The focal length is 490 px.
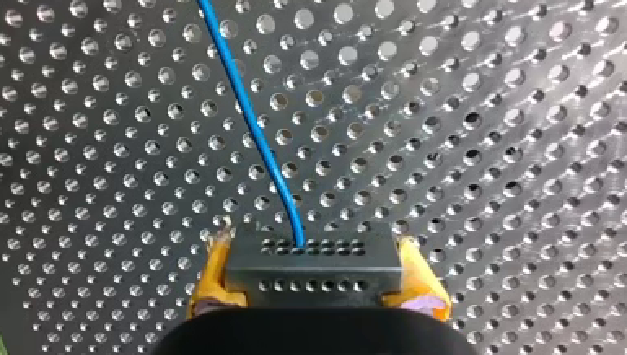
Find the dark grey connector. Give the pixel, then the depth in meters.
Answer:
(313, 262), 0.114 meters

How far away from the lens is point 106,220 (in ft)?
1.028

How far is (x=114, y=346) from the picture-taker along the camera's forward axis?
0.357 meters

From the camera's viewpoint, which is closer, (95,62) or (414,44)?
(414,44)

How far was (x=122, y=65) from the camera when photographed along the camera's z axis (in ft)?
0.890

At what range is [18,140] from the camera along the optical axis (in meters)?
0.299

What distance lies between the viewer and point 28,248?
1.087 feet

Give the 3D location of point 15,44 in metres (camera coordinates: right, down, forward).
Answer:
(-0.167, -0.075, 0.276)

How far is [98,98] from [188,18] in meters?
0.073

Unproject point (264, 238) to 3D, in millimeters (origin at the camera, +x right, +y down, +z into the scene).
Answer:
(-12, 16, 124)

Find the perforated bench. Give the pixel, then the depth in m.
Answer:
(495, 144), 0.260 m

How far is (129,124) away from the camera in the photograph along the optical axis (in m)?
0.285

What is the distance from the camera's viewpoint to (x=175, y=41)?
0.262 m

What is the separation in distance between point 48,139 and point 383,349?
0.284m

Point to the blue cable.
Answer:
(248, 116)

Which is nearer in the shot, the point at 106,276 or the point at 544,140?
the point at 544,140

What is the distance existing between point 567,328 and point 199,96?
10.09 inches

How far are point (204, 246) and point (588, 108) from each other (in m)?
0.229

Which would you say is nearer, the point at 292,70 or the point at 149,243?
the point at 292,70

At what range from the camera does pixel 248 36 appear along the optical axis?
25.6 cm
